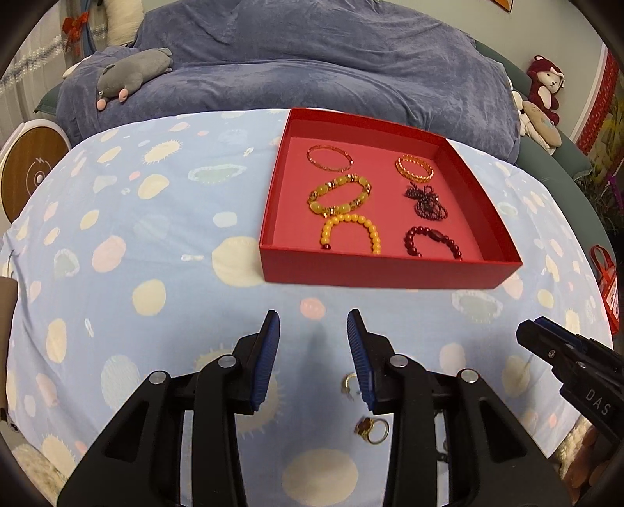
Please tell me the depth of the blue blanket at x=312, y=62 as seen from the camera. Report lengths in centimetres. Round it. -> 82cm
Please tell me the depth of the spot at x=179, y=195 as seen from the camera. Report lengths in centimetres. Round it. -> 23cm
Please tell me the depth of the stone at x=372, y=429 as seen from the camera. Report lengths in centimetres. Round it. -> 13cm
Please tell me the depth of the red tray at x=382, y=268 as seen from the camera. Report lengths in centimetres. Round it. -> 17cm
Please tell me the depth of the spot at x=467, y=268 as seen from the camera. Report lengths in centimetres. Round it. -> 17cm
